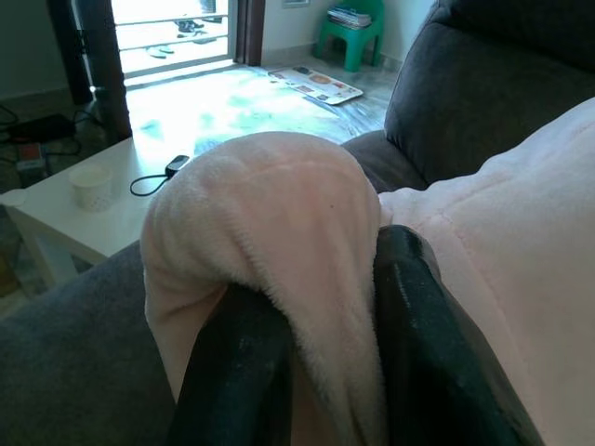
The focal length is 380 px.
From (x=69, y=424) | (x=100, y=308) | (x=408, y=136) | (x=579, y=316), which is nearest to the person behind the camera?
(x=579, y=316)

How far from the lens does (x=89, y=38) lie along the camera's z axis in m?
0.878

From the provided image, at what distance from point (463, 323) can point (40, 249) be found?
87.5cm

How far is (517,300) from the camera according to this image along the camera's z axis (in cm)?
9.5

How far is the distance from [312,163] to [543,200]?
0.076 meters

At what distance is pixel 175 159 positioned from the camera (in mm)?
827

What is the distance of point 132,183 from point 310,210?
30.99 inches

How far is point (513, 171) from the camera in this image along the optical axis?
0.128 meters

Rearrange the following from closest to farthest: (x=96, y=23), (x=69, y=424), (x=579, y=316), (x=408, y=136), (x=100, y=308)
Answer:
(x=579, y=316)
(x=69, y=424)
(x=100, y=308)
(x=408, y=136)
(x=96, y=23)

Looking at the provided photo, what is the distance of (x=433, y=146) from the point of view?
0.525 m

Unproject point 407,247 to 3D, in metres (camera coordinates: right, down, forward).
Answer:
(0.022, 0.006, 0.079)

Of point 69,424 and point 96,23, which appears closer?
point 69,424

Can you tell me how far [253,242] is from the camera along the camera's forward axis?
64mm

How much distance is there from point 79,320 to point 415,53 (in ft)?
1.758

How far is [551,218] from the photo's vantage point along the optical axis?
0.342 ft

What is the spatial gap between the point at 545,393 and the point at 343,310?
0.056 metres

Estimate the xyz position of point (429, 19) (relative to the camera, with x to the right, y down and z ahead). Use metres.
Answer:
(0.186, -0.295, 0.553)

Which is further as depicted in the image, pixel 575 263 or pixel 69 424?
pixel 69 424

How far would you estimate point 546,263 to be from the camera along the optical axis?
3.87 inches

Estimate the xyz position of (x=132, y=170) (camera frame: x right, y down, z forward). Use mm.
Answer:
(-364, -108, 809)

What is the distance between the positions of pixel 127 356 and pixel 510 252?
24.7 centimetres

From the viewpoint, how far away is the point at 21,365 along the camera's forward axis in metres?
0.243

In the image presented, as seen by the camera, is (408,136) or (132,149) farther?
(132,149)
